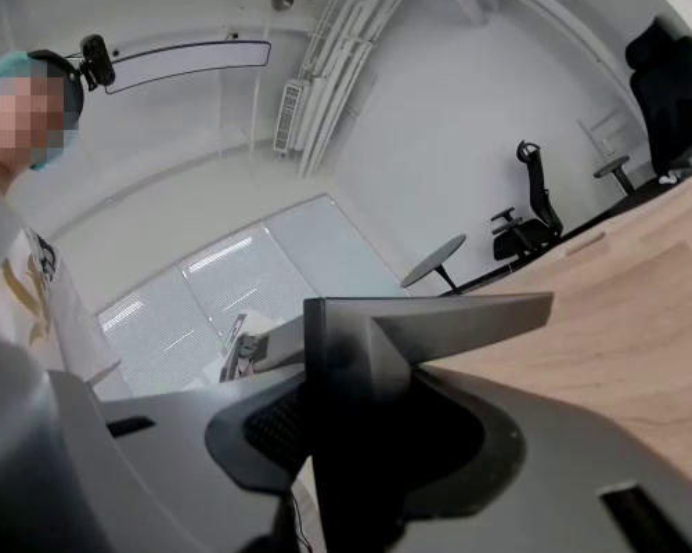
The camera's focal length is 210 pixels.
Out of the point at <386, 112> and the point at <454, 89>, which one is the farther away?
The point at <386, 112>.

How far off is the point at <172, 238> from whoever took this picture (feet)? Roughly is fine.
About 6 ft.

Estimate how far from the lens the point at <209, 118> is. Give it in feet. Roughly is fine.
About 6 ft.

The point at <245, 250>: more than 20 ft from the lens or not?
No.

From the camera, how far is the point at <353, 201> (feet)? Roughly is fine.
About 10 ft.

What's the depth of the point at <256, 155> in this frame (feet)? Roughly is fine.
About 9 ft.

